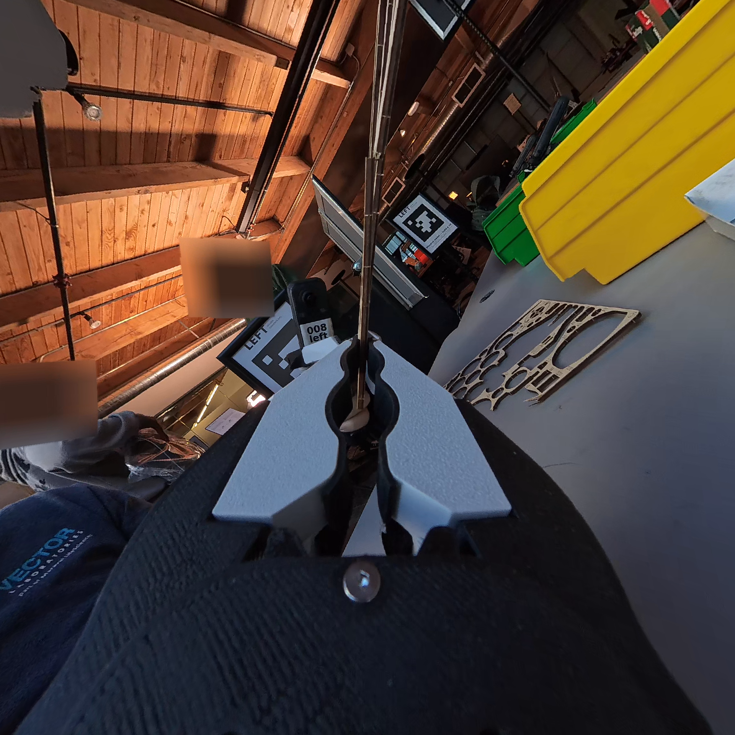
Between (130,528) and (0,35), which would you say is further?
(0,35)

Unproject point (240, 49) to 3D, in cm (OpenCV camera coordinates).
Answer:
(-106.2, -266.6, 258.9)

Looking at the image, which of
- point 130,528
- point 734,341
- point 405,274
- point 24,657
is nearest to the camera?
point 734,341

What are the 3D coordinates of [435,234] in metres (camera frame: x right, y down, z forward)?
(0.339, -0.658, 1.530)

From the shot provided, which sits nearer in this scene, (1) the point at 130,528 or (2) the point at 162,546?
(2) the point at 162,546

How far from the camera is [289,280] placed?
4.807 metres

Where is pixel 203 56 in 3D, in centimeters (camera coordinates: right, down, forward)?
(-143.1, -270.3, 268.3)

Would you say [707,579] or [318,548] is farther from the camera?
[318,548]

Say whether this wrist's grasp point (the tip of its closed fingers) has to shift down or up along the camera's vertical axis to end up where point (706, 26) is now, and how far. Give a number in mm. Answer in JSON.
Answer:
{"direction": "up", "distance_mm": 177}

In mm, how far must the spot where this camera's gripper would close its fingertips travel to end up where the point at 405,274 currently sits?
474

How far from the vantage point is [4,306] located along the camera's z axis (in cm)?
285.6

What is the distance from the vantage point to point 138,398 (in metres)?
4.772

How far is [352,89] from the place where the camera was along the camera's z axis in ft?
13.806

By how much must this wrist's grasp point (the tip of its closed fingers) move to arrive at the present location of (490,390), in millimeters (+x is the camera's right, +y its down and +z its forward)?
(118, 35, 139)

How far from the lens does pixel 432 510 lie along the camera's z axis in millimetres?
65

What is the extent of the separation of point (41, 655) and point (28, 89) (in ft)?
7.028

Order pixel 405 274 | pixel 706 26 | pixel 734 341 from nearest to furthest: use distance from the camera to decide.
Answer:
pixel 734 341
pixel 706 26
pixel 405 274

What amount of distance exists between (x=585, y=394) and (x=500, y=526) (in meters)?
0.168

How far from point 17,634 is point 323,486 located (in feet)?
1.310

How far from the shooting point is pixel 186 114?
116.23 inches

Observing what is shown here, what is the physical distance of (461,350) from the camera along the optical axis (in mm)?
459

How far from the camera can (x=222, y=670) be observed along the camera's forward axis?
0.136 feet

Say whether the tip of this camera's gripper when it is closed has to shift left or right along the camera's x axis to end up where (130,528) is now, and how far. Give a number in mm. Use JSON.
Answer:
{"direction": "left", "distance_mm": 304}

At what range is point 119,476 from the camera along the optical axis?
0.641 meters

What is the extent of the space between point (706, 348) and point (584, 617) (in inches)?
6.68

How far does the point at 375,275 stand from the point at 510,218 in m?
0.304

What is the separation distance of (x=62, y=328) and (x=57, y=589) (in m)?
4.802
